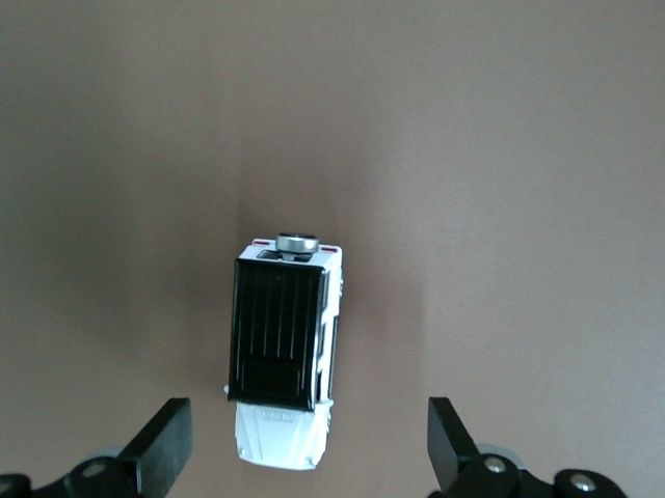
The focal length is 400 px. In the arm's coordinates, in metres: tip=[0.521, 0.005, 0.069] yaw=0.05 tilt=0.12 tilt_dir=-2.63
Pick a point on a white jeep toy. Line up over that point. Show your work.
White jeep toy: pixel (278, 416)
Where the gripper would land: (316, 386)
Offset right in the image ~ -0.021 m
Offset up in the image ~ -0.020 m
Image right, in the arm's axes = (cos(yaw), sin(yaw)) = (cos(0.05), sin(0.05)) = (0.999, 0.050)
Image up, in the arm's axes = (-sin(yaw), cos(yaw)) = (-0.050, 0.999)
Move = offset right * image right + offset up * image up = -0.021 * (0.999, 0.050) + (-0.020) * (-0.050, 0.999) = (-0.020, -0.021) m
New position = tip + move = (0.521, 0.005) + (-0.020, -0.021) = (0.501, -0.016) m
Distance to move = sqrt((-0.020)**2 + (-0.021)**2) = 0.029 m
Lined up to begin with (within 0.02 m)? 0.029 >= 0.02, so no
